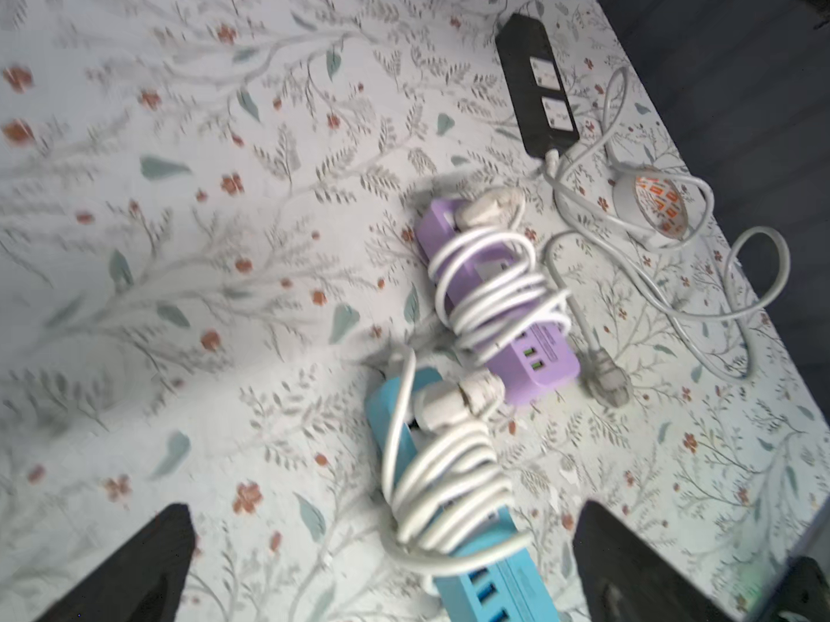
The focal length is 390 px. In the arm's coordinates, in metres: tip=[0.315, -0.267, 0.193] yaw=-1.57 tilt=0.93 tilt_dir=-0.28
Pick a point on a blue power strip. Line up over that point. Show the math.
Blue power strip: at (499, 604)
Spot straight below the gripper: (288, 497)
Error right in the image ≈ 0.110 m
Error up in the image ≈ -0.049 m
Image right, in the arm's axes = (cos(yaw), sin(yaw)) = (cos(-1.57), sin(-1.57)) = (0.001, -1.000)
Image up, in the arm's axes = (-sin(yaw), cos(yaw)) = (1.000, 0.001)
Move = error right × image right + error up × image up = 0.110 × (0.001, -1.000) + (-0.049) × (1.000, 0.001) = (-0.049, -0.110) m
Goal = tip + move = (0.315, -0.267) + (-0.049, -0.110) = (0.266, -0.377) m
Length of the move = √((-0.049)² + (-0.110)²) = 0.120 m
Lined up before moving (within 0.02 m)? 0.120 ≥ 0.02, so no
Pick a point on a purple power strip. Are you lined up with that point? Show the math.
Purple power strip: at (533, 364)
Spot straight below the gripper: (288, 497)
Error right in the image ≈ 0.145 m
Error up in the image ≈ 0.076 m
Image right, in the arm's axes = (cos(yaw), sin(yaw)) = (cos(-1.57), sin(-1.57)) = (0.001, -1.000)
Image up, in the arm's axes = (-sin(yaw), cos(yaw)) = (1.000, 0.001)
Move = error right × image right + error up × image up = 0.145 × (0.001, -1.000) + 0.076 × (1.000, 0.001) = (0.076, -0.145) m
Goal = tip + move = (0.315, -0.267) + (0.076, -0.145) = (0.391, -0.412) m
Length of the move = √(0.076² + (-0.145)²) = 0.164 m
Lined up (within 0.02 m)? 0.164 ≥ 0.02, so no
